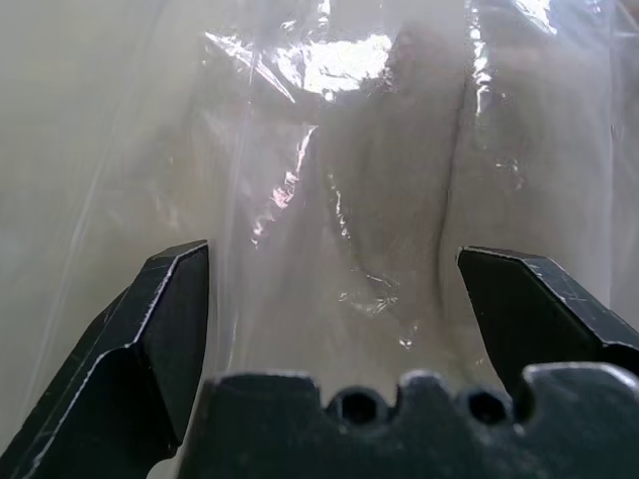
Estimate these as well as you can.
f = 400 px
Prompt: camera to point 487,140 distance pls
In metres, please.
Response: 0.128 metres

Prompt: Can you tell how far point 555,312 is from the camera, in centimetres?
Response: 6.6 centimetres

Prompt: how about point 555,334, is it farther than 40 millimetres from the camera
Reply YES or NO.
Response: YES

